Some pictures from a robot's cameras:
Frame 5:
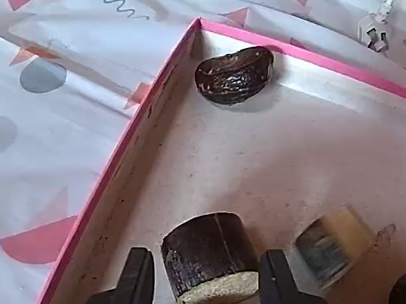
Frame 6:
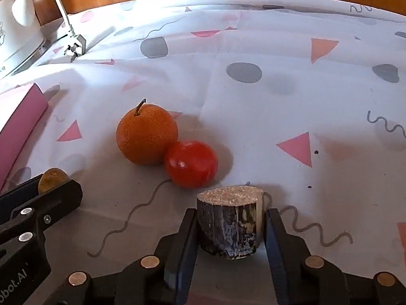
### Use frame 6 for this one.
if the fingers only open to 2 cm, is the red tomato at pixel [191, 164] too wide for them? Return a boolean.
true

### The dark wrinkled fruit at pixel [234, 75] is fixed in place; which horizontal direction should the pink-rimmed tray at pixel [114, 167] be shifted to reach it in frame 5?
right

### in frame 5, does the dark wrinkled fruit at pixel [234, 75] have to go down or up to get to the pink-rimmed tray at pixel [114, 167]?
down

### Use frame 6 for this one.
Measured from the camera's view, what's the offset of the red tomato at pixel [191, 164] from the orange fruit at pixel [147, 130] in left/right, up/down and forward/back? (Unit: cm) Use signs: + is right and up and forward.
+2.7, -1.9, -0.5

